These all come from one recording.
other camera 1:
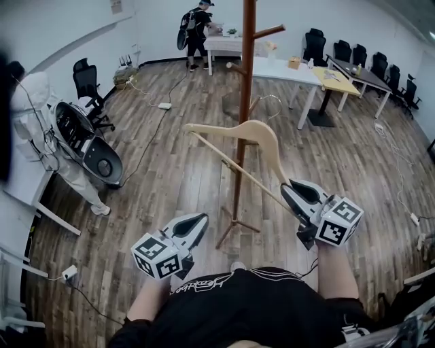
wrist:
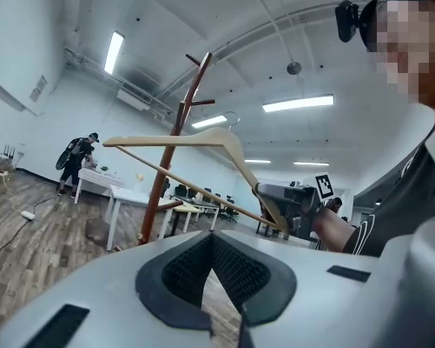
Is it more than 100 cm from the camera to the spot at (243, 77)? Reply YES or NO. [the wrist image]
YES.
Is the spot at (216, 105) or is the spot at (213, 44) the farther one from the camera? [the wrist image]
The spot at (216, 105).
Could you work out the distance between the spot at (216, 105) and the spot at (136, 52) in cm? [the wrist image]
About 247 cm.
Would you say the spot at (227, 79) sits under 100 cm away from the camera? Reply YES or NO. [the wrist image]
NO.
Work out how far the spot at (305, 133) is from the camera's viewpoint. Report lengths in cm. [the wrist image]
About 384 cm.
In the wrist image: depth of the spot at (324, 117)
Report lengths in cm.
About 284 cm.
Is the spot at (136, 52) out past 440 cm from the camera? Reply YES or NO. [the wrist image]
NO.
